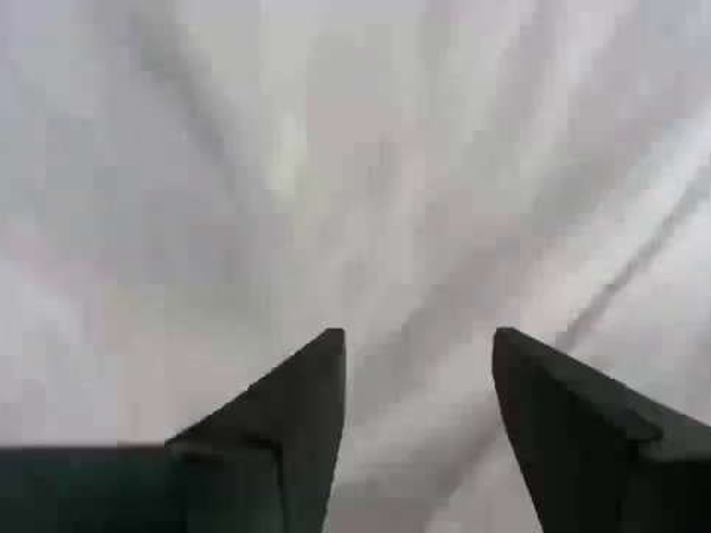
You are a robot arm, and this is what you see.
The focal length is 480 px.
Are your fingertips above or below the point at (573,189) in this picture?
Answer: below
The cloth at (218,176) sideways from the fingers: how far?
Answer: 6.6 cm to the left
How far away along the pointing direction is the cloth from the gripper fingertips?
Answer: approx. 6.7 cm
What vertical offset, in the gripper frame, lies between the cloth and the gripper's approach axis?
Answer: 3.0 cm up
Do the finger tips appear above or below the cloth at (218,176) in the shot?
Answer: below
